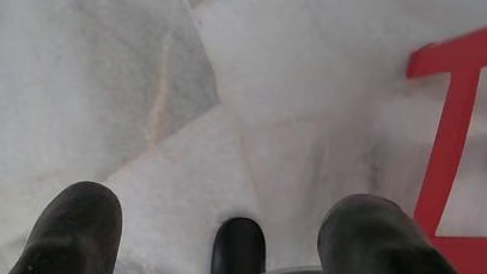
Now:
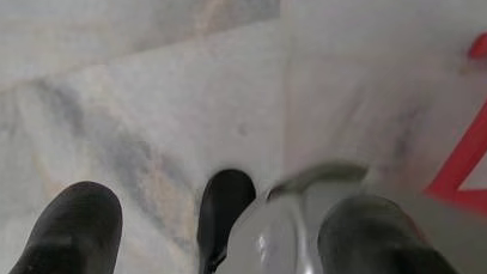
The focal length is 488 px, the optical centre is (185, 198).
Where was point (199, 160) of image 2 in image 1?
[190, 261]
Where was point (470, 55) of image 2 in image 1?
[409, 76]
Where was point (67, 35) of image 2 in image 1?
[31, 187]
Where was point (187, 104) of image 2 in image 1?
[162, 213]
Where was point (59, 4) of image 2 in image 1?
[14, 162]
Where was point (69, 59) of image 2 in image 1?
[41, 208]
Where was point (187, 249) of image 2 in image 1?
out of view
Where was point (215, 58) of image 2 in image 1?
[174, 161]
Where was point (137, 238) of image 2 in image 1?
out of view
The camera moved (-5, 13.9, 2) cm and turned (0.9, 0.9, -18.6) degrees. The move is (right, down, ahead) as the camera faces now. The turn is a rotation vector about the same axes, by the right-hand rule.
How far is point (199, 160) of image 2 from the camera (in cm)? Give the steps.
In image 1: (190, 261)
Lens distortion: small
Corrected for the turn = (190, 261) rotated by (-0.9, -0.9, 18.6) degrees = (161, 266)
Disparity in y = 266 - 160 = 106 px
Pixels from centre = 266 - 198 = 68 px
Depth = (focal length * move down - pixels from centre * move ahead) / disparity = (488 * 13.9 - 68 * 2) / 106 = (6783.2 - 136) / 106 = 6647.2 / 106 = 62.7 cm
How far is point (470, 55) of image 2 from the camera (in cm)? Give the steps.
In image 1: (409, 76)
Lens distortion: small
Corrected for the turn = (409, 76) rotated by (-0.9, -0.9, 18.6) degrees = (425, 161)
Disparity in y = 161 - 55 = 106 px
Pixels from centre = 161 - 198 = -37 px
Depth = (focal length * move down - pixels from centre * move ahead) / disparity = (488 * 13.9 - (-37) * 2) / 106 = (6783.2 - (-74)) / 106 = 6857.2 / 106 = 64.7 cm
